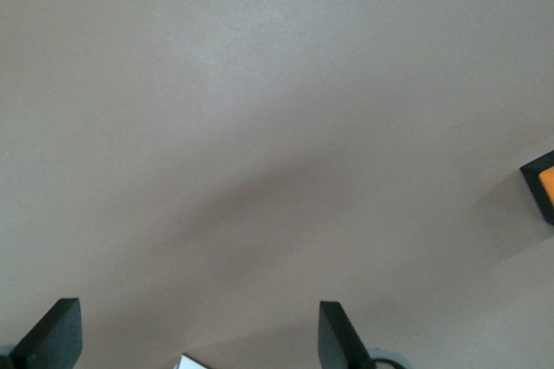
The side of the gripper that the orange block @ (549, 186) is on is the right.
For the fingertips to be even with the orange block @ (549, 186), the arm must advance 0.249 m.
